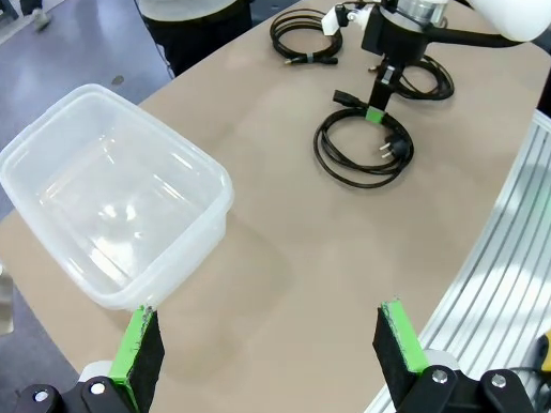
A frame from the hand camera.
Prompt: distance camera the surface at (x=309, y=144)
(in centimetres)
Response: 61.1 cm

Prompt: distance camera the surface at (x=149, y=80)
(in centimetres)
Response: 205.2 cm

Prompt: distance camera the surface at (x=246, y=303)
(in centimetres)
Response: 47.7 cm

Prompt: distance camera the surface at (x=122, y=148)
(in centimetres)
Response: 59.7 cm

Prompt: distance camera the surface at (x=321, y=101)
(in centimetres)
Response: 66.6 cm

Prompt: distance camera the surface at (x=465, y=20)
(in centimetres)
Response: 84.6 cm

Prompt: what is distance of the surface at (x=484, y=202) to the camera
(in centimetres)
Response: 55.5 cm

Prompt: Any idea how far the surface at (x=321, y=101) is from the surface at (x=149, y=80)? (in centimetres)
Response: 168.6 cm

